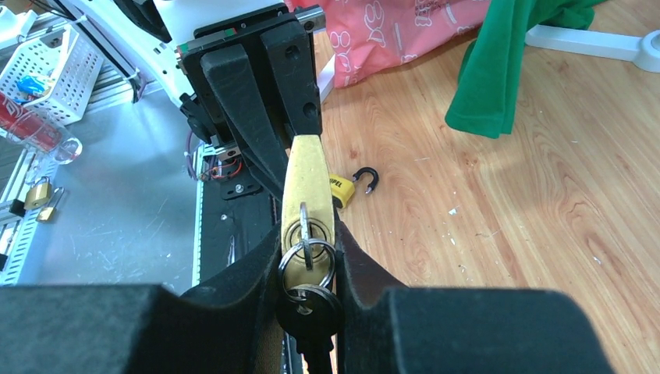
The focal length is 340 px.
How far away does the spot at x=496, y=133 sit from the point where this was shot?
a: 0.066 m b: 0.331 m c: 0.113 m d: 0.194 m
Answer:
b
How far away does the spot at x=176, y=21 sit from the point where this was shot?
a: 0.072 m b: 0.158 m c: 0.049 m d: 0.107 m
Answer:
b
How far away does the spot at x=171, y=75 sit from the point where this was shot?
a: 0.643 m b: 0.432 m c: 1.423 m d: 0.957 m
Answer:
b
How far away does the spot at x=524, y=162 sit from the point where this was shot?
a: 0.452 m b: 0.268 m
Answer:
a
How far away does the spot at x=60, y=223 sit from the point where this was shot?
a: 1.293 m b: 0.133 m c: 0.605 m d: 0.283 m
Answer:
c
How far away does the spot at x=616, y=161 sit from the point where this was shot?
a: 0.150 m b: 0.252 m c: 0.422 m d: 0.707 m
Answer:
c
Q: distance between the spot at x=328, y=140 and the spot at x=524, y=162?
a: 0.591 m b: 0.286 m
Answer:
b
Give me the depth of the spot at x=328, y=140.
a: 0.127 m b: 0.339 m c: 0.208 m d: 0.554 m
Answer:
d
